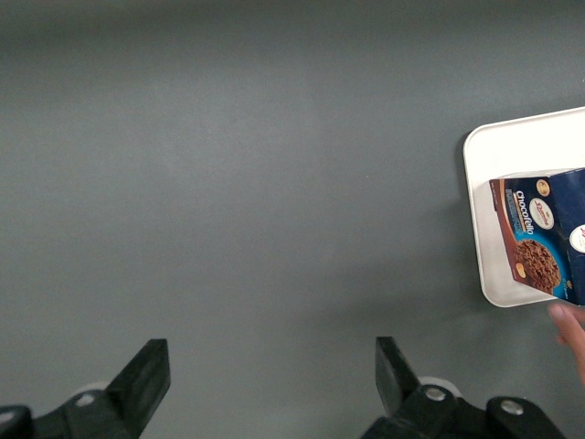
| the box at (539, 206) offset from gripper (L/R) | 26.9 centimetres to the right |
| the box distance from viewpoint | 36.7 centimetres |
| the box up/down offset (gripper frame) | 3.7 centimetres up |
